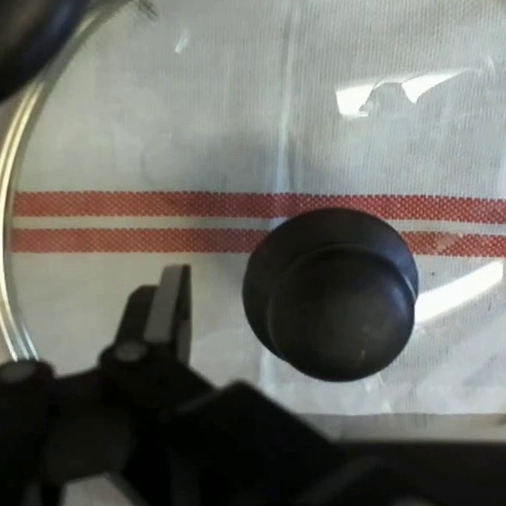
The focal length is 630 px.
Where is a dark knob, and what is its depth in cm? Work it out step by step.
Location: (331, 271)
Opposite edges: (243, 283), (413, 304)
Apparent size = sqrt((413 - 243)**2 + (304 - 283)**2) = 171 px
Actual size ~ 5.2 cm
Depth = focal length * actual size / apparent size = 630 * 5.2 / 171 = 19.2 cm
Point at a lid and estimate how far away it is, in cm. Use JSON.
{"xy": [331, 61], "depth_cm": 22.6}
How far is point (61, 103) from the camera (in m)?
0.227
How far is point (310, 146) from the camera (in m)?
0.234
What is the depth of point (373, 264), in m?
0.184
